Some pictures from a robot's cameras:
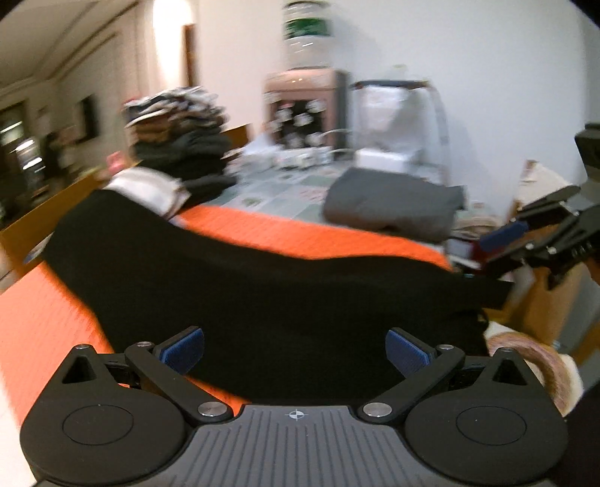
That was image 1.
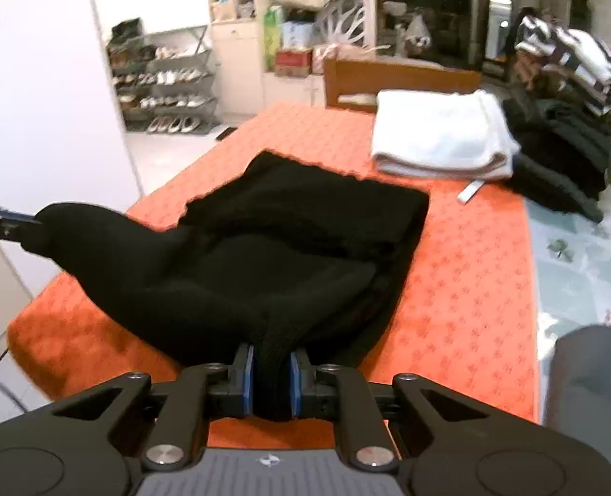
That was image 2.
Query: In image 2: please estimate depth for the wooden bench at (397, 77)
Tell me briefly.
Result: Roughly 85.3 centimetres.
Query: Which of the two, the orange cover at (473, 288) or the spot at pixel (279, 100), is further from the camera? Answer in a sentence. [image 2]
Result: The farther one is the spot at pixel (279, 100).
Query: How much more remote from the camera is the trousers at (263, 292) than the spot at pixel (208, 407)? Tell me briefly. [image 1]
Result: About 26.7 centimetres.
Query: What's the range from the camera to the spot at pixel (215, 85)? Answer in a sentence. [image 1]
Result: I'd say 120.8 centimetres.
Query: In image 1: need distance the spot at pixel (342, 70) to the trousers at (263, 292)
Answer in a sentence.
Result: They're about 103.8 centimetres apart.
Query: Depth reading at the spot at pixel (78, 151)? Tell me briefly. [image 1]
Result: Depth: 326.3 centimetres.
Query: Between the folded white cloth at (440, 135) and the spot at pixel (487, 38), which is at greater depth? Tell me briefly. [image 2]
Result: The spot at pixel (487, 38).
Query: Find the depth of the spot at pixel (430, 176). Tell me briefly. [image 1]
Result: Approximately 81.8 centimetres.
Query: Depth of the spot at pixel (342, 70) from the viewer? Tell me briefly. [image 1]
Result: Looks like 94.0 centimetres.
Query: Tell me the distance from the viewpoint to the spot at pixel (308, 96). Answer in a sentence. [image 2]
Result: It's about 247.0 centimetres away.
